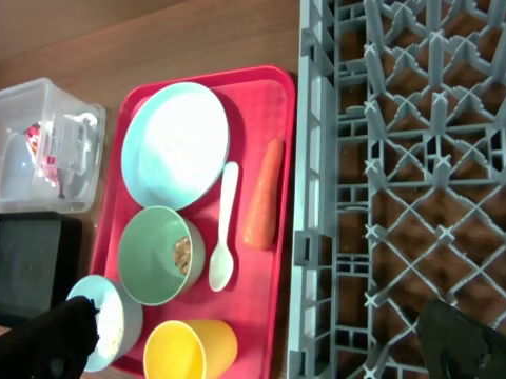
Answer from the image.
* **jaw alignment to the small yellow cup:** left 69 mm / down 253 mm
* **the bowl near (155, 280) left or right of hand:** left
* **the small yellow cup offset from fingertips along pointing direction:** 190 mm
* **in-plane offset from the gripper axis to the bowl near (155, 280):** left 132 mm / down 222 mm
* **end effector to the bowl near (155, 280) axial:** 282 mm
